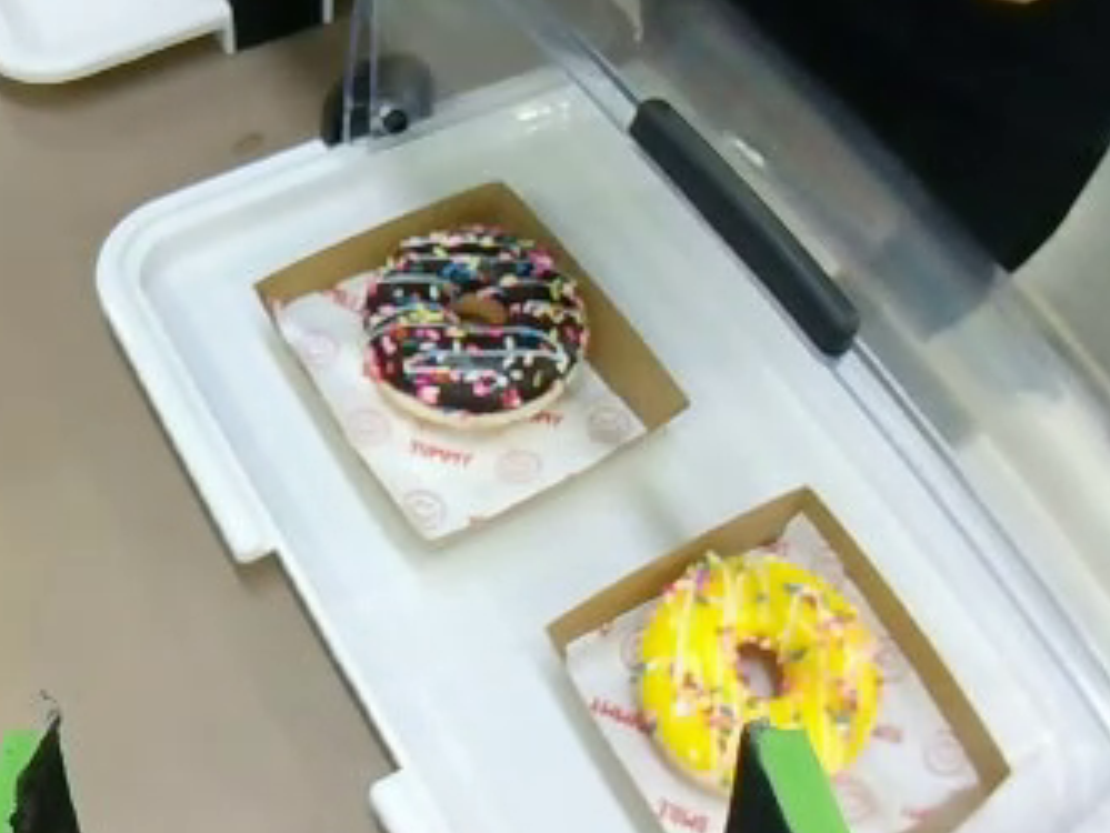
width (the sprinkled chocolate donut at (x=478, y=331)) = 9.1 centimeters.
